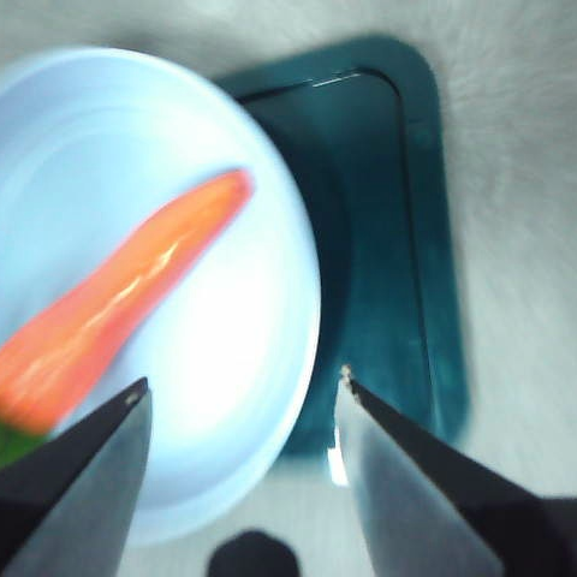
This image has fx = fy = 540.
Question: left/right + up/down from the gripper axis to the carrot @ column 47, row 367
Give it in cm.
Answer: The gripper should go 7.7 cm left and 3.3 cm down.

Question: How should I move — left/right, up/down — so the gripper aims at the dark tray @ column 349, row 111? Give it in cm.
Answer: It needs 3.6 cm right and 6.1 cm up.

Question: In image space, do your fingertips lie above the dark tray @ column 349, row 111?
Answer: No.

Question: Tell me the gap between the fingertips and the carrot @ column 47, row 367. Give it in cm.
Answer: The gap is 11.6 cm.

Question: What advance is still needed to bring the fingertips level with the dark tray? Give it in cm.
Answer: Roughly 9.9 cm.

